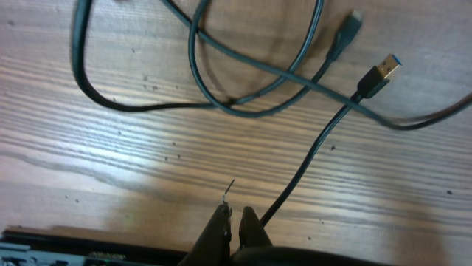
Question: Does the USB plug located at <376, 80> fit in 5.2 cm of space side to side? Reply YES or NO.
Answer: YES

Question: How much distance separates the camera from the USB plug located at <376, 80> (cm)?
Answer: The depth is 22.6 cm.

